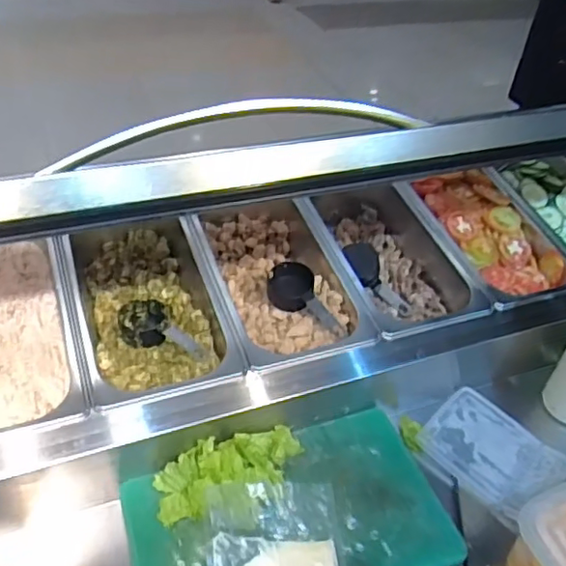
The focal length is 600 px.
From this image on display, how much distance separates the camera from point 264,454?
665 millimetres

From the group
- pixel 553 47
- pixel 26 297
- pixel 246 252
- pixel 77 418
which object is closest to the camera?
pixel 77 418

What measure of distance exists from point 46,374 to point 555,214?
2.645 ft

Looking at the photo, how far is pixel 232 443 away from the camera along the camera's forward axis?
0.66 m

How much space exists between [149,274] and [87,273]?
0.09 m

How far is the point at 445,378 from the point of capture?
0.84 metres

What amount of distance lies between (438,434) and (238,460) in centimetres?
27.0

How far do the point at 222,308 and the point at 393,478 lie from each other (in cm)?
28.4

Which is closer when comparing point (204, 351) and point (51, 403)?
point (51, 403)

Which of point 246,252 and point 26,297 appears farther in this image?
point 246,252

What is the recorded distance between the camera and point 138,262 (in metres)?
0.87

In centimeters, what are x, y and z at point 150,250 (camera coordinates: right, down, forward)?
(-19.1, -4.7, 86.7)

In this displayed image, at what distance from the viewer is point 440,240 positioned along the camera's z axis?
2.914 feet

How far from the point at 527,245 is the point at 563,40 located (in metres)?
0.43

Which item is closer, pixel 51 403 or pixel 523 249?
pixel 51 403

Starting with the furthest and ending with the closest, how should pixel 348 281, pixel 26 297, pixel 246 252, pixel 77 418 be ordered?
pixel 246 252 → pixel 348 281 → pixel 26 297 → pixel 77 418

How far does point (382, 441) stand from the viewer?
0.72 metres

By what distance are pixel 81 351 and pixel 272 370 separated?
22.0 cm

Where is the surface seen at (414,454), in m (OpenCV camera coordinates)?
(0.166, 0.216, 0.760)

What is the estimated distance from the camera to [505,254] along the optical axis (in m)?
0.93

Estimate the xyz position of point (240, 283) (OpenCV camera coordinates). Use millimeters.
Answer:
(-60, 1, 867)

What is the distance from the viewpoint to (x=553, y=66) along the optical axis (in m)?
1.11

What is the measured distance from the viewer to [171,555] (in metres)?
0.60
